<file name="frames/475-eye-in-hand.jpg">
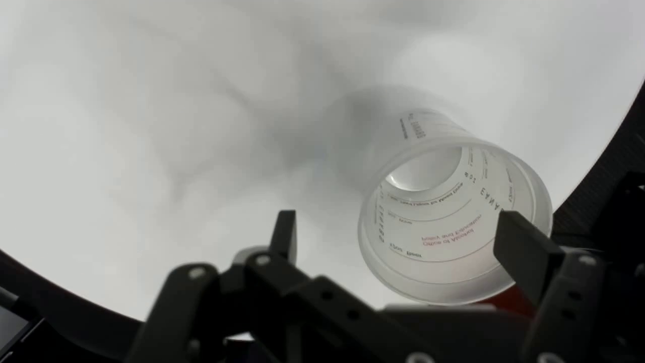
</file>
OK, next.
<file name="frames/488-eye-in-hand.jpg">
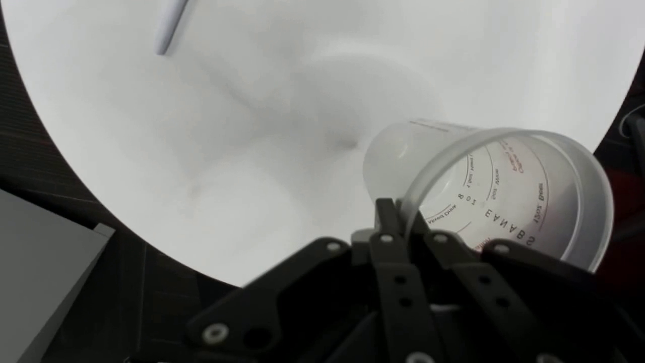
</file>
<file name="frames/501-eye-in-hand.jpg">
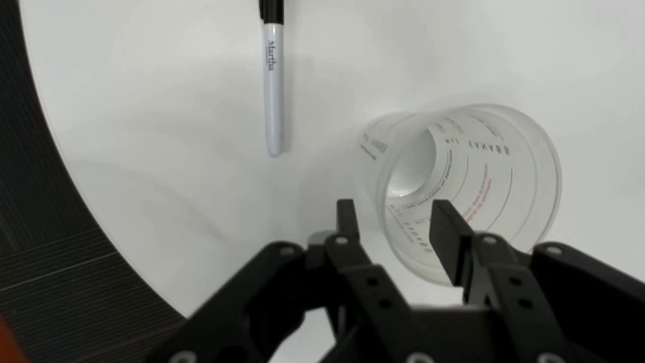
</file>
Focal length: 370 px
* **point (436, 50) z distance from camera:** 0.275 m
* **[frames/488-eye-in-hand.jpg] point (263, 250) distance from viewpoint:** 0.456 m
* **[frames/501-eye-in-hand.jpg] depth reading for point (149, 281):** 0.283 m
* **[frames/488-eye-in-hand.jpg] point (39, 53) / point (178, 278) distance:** 1.174 m
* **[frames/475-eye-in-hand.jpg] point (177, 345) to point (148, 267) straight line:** 0.305 m
